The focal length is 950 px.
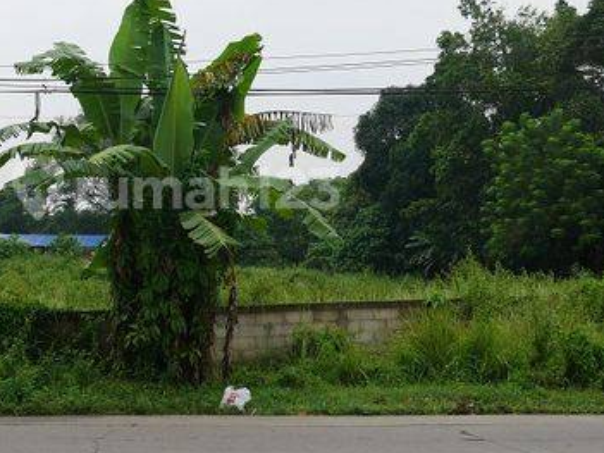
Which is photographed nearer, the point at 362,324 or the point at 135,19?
the point at 135,19

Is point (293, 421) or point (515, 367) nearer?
point (293, 421)

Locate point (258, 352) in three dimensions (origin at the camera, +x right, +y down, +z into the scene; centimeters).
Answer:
(-64, 183, 1405)

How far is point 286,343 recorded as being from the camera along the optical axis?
1421 centimetres

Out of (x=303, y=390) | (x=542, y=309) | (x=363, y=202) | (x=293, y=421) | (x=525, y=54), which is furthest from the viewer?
(x=363, y=202)

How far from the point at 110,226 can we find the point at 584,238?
1092 inches

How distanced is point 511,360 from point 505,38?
102 ft

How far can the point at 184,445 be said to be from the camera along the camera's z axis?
8788 mm

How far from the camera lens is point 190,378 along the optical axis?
40.3ft

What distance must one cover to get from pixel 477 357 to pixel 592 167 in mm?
24281

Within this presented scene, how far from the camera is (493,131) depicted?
143 feet

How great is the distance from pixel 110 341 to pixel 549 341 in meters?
6.08

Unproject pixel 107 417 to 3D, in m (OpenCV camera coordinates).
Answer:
(-2.18, 2.15, 10.63)

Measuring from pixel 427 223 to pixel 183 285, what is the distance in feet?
119

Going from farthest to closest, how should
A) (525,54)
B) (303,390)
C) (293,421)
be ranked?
(525,54)
(303,390)
(293,421)

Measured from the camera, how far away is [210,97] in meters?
12.6

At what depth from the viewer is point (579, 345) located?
13516 millimetres

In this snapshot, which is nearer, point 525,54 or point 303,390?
point 303,390

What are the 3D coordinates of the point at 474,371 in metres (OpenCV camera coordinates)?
(2.35, 2.00, 13.77)

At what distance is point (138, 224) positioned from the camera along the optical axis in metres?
11.9

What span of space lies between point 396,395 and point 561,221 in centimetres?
2635

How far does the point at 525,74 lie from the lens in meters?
40.2

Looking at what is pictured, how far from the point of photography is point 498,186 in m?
39.1
